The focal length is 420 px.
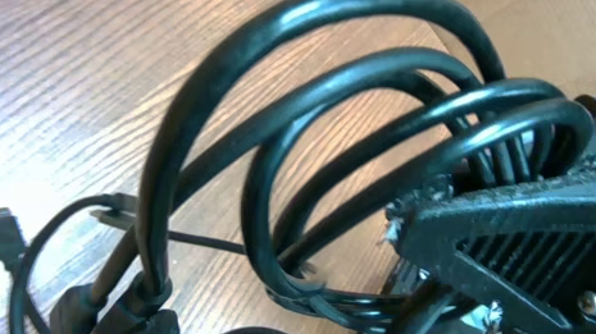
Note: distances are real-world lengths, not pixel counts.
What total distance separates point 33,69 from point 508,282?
44.5cm

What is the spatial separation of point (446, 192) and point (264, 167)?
0.05m

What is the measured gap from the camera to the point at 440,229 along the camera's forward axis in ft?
0.32

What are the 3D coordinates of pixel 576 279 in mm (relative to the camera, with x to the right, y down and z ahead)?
(79, 32, 109)

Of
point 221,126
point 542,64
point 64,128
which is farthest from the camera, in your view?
point 542,64

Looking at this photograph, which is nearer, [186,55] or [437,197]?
[437,197]

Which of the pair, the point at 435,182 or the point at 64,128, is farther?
the point at 64,128

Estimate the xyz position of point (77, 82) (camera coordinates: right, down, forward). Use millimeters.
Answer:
(-212, -81, 430)

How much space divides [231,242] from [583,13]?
2.035 feet

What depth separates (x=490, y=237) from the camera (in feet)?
0.34

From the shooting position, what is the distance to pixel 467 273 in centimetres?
10.6

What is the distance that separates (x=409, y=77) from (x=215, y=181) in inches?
16.14

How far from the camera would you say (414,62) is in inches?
3.04

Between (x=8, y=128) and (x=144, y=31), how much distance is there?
169 mm

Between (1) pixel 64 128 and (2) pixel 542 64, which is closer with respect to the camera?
(1) pixel 64 128

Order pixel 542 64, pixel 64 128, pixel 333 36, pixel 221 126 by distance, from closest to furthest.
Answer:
pixel 64 128
pixel 221 126
pixel 333 36
pixel 542 64

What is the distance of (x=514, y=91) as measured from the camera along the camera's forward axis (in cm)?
8.4

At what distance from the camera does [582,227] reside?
0.10 metres

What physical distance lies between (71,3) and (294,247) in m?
0.45

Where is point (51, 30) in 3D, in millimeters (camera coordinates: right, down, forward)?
(-236, -132, 432)

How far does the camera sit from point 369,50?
666mm

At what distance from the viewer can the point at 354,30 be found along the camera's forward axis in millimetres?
658

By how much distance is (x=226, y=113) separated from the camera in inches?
19.79
